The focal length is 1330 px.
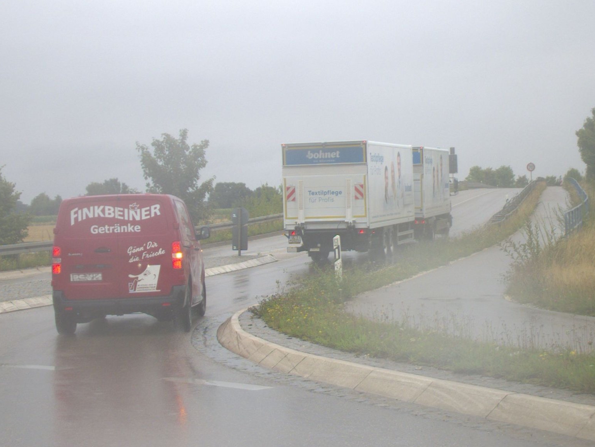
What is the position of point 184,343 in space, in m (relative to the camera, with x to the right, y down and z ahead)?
(-1.49, 1.58, 17.55)

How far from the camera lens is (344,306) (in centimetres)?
1879

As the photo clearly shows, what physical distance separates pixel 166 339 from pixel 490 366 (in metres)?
7.36

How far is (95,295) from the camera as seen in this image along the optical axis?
57.2 feet

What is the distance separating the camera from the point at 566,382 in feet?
32.1

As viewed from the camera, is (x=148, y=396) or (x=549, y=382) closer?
(x=549, y=382)

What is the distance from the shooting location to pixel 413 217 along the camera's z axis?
140 ft

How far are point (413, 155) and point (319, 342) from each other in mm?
29112

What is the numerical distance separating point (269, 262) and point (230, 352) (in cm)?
2432

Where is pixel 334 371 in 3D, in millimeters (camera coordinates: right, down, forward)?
(336, 1344, 12168)

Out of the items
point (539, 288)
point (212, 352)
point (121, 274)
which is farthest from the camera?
point (539, 288)

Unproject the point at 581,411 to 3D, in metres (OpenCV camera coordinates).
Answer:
(1.91, 1.25, 8.89)

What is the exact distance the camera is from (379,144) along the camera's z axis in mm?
37768

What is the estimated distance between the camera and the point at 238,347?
610 inches

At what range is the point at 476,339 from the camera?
41.2 ft

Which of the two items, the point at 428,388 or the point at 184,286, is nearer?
the point at 428,388

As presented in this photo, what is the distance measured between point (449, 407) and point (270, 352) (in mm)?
4384

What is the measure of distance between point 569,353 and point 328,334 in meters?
3.83

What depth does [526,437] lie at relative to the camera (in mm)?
9381

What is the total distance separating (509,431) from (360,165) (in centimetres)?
2867

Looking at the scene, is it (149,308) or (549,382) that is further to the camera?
(149,308)

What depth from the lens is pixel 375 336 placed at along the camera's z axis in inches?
539

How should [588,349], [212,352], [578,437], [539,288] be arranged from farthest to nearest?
1. [539,288]
2. [212,352]
3. [588,349]
4. [578,437]
